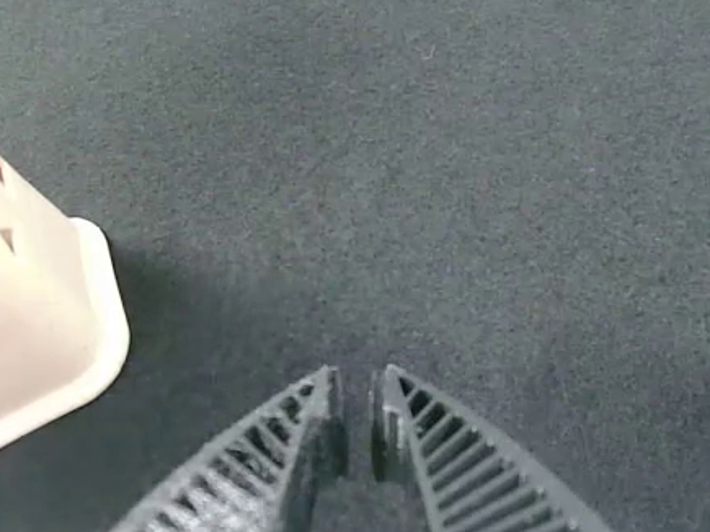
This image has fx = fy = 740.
Which is further into the scene, the point at (368, 219) or the point at (56, 190)? the point at (56, 190)
Does the point at (660, 483) sit beyond the 3 inches mark from the camera? (Y/N) Y
What distance separates the point at (431, 20) from the point at (557, 363)? Give it in inches. approx. 5.0 inches
